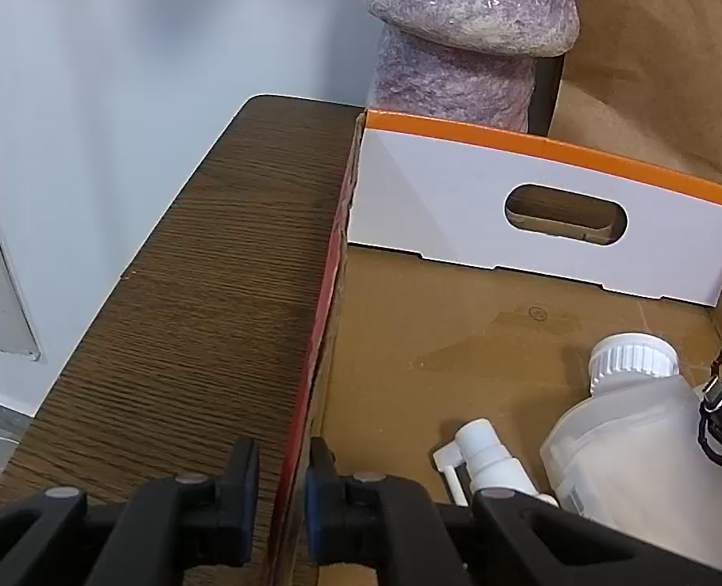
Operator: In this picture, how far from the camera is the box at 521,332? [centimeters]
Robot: I'd say 27.7 cm.
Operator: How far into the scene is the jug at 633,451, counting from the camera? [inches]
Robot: Its depth is about 7.2 in.
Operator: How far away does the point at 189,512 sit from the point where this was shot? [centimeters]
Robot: I'd estimate 9.4 cm.
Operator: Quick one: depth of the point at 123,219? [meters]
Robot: Its depth is about 0.588 m.
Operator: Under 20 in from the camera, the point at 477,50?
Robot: yes
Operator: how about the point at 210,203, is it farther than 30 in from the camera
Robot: no
